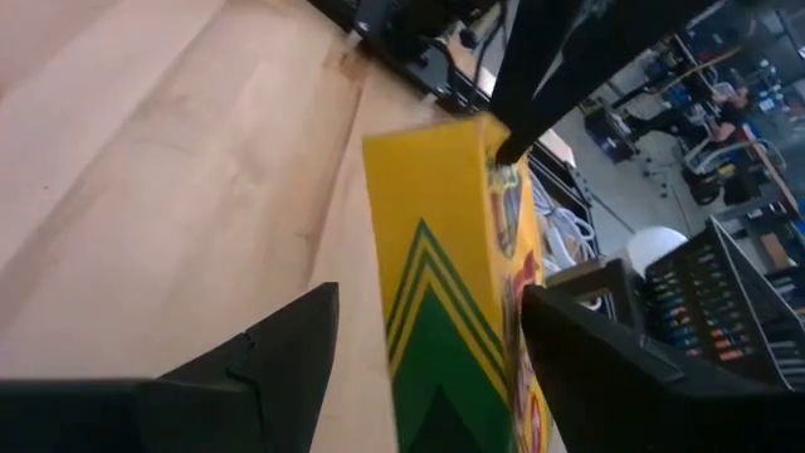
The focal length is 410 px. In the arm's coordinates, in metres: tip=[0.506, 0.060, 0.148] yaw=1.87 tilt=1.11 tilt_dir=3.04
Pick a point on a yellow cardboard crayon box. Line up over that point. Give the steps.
Yellow cardboard crayon box: at (454, 218)
Where the gripper would land: (438, 298)
Offset right in the image ≈ -0.017 m, ignoring height (the point only appears right of the landing spot because of the viewpoint)
Offset up in the image ≈ 0.004 m
Image right, in the arm's axes = (cos(yaw), sin(yaw)) = (cos(1.87), sin(1.87)) = (-0.295, 0.956)
Image up, in the arm's axes = (-sin(yaw), cos(yaw)) = (-0.956, -0.295)
Move = offset right × image right + offset up × image up = -0.017 × (-0.295, 0.956) + 0.004 × (-0.956, -0.295) = (0.001, -0.017) m
New position = tip + move = (0.506, 0.060) + (0.001, -0.017) = (0.507, 0.043) m
Length of the move = √(0.001² + (-0.017)²) = 0.017 m
Already lined up (within 0.02 m)? 0.017 < 0.02, so yes
